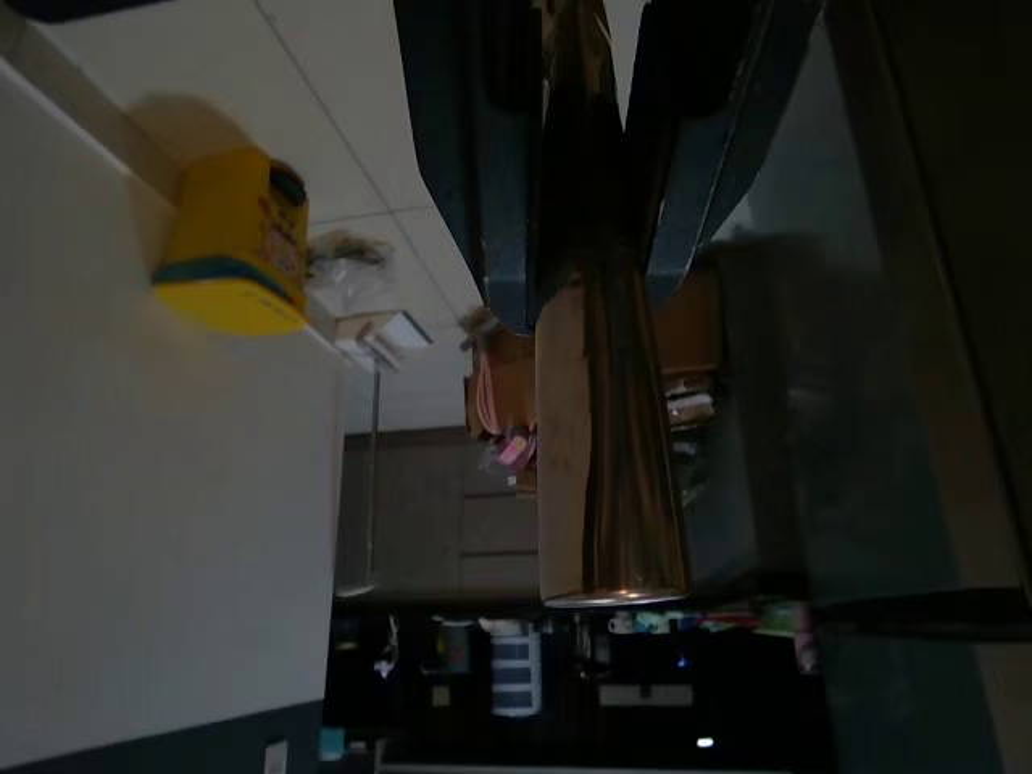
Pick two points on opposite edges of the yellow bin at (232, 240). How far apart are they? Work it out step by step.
True span ≈ 20.0 cm
Opposite edges: (172, 240), (306, 242)
Apparent span = √((306 - 172)² + (242 - 240)²) = 134 px
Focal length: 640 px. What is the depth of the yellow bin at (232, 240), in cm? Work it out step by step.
Distance = focal length × true span / apparent span = 640 × 20.0 / 134 = 95.5 cm
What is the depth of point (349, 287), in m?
1.24
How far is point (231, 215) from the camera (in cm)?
94.8
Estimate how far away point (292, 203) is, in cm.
105.8
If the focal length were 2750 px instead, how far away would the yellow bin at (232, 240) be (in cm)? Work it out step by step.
Distance = focal length × true span / apparent span = 2750 × 20.0 / 134 = 410.4 cm
